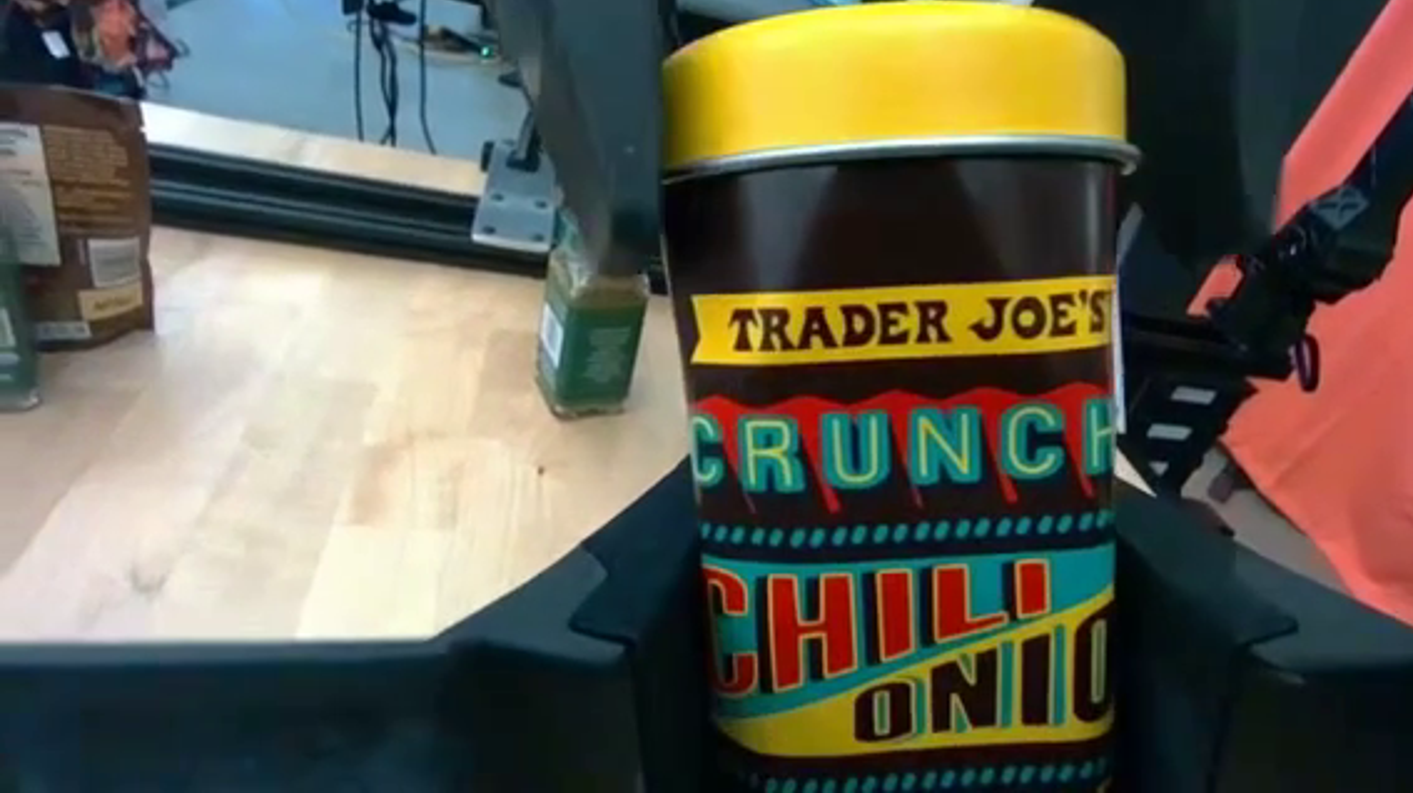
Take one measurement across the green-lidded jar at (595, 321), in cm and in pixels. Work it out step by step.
Physical span ~ 5.2 cm
Edges: (542, 312), (641, 329)
Span in pixels = sqrt((641 - 542)**2 + (329 - 312)**2) = 100 px
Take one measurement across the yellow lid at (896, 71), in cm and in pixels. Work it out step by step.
Physical span ~ 1.1 cm
Edges: (895, 4), (898, 141)
Span in pixels = sqrt((898 - 895)**2 + (141 - 4)**2) = 137 px
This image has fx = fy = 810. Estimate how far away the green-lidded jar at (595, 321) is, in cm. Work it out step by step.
Distance from the camera = focal length * physical span / span in pixels = 810 * 5.2 / 100 = 42.1 cm
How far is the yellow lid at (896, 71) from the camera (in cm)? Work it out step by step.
Distance from the camera = focal length * physical span / span in pixels = 810 * 1.1 / 137 = 6.5 cm
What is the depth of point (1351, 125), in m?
2.148
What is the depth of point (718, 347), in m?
0.071
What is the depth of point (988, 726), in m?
0.070
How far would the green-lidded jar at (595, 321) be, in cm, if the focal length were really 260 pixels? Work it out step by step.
Distance from the camera = focal length * physical span / span in pixels = 260 * 5.2 / 100 = 13.5 cm
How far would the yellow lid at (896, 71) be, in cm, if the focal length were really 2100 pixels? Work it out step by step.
Distance from the camera = focal length * physical span / span in pixels = 2100 * 1.1 / 137 = 16.9 cm
